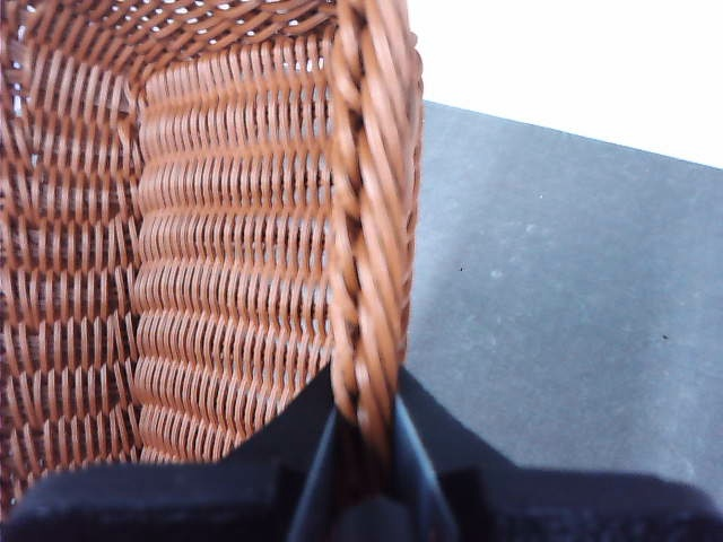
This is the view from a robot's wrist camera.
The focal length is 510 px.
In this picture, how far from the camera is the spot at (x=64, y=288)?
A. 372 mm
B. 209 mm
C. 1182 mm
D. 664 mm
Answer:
B
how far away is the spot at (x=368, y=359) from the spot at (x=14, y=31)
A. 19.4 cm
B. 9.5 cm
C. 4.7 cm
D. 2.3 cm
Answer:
A
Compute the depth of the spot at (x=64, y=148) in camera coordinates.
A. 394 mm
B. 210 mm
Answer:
B
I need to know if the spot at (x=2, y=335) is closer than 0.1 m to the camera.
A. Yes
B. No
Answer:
B
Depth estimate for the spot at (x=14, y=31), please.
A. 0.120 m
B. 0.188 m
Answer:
B
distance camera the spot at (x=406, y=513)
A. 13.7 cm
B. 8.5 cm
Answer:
B
